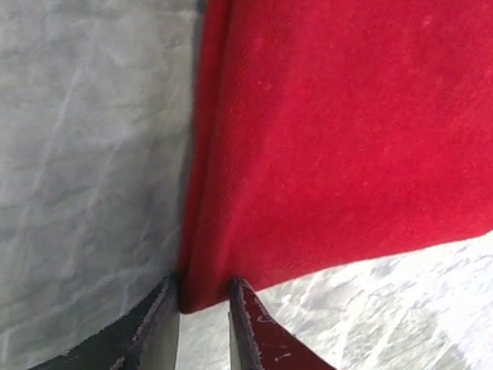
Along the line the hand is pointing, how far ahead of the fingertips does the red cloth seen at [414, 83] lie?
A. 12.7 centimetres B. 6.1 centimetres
B.
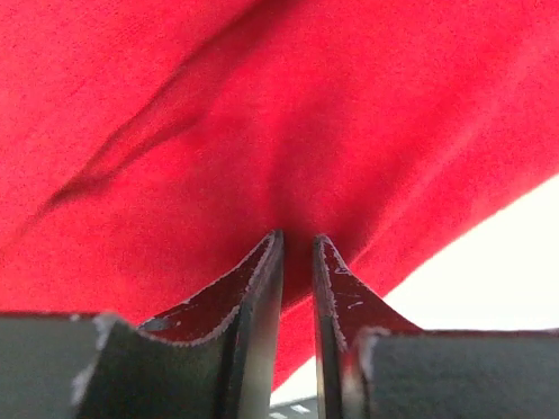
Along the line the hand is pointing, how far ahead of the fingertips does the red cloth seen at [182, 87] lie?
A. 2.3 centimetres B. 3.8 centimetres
A.
